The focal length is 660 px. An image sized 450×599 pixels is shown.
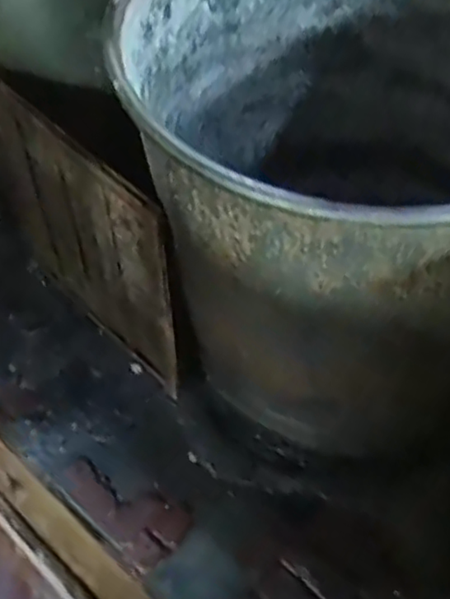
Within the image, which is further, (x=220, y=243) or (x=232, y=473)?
(x=232, y=473)

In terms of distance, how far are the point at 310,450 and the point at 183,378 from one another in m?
0.363

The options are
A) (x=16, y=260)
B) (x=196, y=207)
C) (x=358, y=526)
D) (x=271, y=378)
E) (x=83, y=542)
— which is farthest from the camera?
(x=16, y=260)

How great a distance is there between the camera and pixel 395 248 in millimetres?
834

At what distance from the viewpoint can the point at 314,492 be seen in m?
1.442

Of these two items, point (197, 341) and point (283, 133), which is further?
point (283, 133)

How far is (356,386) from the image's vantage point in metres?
1.240

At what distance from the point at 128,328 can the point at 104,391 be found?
17.0 centimetres

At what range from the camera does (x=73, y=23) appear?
146.1 centimetres

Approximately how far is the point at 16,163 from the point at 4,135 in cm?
6.8

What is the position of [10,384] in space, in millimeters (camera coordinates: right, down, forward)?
(-535, 217, 1716)

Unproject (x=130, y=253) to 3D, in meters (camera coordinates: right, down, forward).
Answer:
(-0.183, -0.089, 1.325)

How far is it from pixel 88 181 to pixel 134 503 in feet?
2.325

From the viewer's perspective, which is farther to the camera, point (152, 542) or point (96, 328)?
point (96, 328)

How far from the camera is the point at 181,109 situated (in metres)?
1.401

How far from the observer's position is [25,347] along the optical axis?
174.3cm

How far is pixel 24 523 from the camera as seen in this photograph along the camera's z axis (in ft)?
2.133

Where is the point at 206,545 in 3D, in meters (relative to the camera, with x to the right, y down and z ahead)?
(-0.039, 0.536, 1.424)

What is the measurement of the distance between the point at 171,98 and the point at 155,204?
324 millimetres

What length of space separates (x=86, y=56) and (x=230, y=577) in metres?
1.178

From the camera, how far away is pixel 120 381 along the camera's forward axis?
5.405 ft

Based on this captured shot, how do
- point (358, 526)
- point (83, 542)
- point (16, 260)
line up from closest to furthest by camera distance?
point (83, 542)
point (358, 526)
point (16, 260)

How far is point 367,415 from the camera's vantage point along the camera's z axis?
132.4 centimetres
